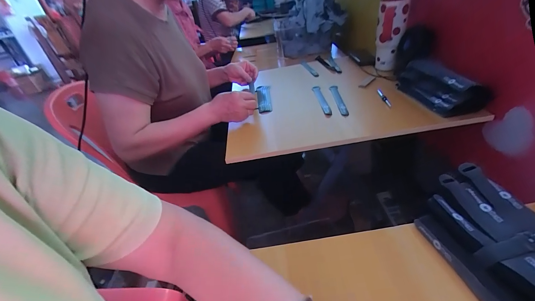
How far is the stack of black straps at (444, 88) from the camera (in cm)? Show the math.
Edge pixels: (404, 69), (482, 108)
Actual span ≈ 23.3 cm
Span in the image = sqrt((482 - 404)^2 + (108 - 69)^2) = 87 px
Focal length ≈ 250 px
Depth = focal length * actual span / span in the image = 250 * 23.3 / 87 = 67.0 cm
